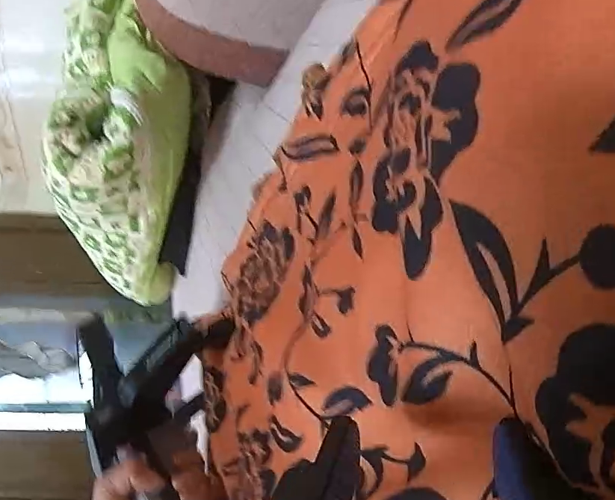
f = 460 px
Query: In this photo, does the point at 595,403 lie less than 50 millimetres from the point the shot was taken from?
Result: no
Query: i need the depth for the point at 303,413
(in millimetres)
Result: It's roughly 204 millimetres from the lens.
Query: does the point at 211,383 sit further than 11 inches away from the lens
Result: yes
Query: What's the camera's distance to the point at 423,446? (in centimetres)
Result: Around 12.6 centimetres.
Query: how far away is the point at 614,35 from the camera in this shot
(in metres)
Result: It's about 0.067 metres away.
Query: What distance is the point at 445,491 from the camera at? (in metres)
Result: 0.114 metres.
